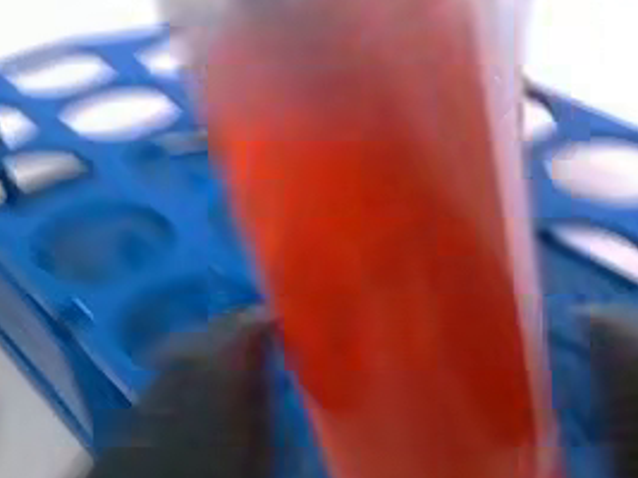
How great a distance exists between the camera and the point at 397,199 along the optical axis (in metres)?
0.093

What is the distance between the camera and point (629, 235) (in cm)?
18.3

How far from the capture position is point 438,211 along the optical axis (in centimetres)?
9.4

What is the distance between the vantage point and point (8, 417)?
0.217m

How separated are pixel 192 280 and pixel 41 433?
0.061 meters

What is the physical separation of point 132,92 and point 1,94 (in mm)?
34

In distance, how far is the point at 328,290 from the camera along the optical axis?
97 mm

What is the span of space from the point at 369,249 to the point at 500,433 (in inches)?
1.11

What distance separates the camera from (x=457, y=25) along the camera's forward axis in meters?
0.090

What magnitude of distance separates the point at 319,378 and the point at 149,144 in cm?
13.2

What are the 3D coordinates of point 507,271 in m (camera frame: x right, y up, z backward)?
(0.020, -0.003, -0.100)

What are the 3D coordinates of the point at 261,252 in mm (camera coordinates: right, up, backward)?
(-6, -1, -101)

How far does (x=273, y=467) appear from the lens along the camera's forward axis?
0.103 metres

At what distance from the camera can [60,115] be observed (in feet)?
0.784

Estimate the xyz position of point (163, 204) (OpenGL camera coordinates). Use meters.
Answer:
(-0.032, 0.007, -0.201)

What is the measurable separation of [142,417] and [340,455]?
2.9 centimetres

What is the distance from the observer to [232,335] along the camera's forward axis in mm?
108
